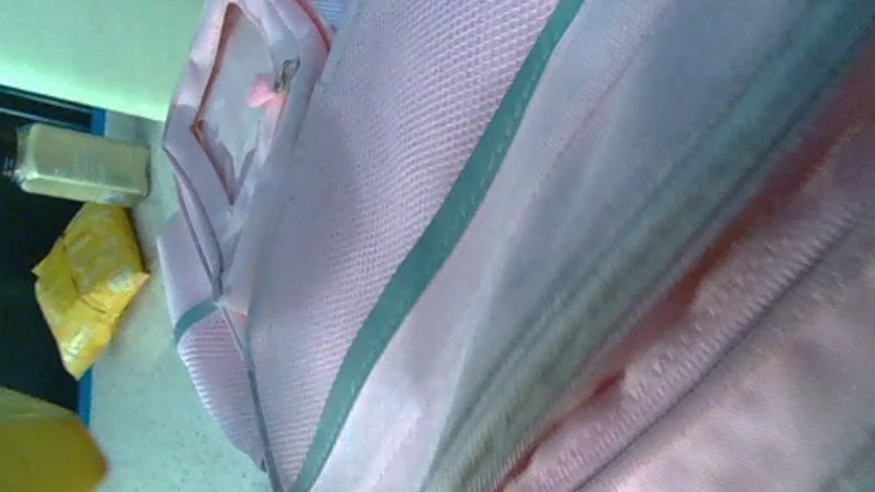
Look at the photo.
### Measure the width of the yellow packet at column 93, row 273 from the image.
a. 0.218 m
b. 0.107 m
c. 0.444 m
b.

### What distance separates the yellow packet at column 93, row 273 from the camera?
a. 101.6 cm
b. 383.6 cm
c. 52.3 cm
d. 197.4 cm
c.

